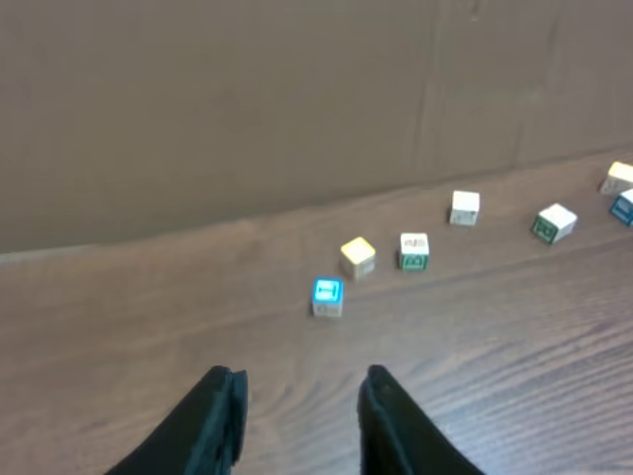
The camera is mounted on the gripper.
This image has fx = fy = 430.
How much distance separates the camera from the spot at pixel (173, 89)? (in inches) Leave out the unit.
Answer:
18.6
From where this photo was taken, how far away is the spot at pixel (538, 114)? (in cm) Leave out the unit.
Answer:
57.7
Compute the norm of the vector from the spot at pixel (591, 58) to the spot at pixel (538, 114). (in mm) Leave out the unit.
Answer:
79
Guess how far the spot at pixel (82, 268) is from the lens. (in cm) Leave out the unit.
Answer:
55.2
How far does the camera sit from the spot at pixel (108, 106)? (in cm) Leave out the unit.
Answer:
47.8
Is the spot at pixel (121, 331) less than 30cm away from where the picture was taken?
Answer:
No
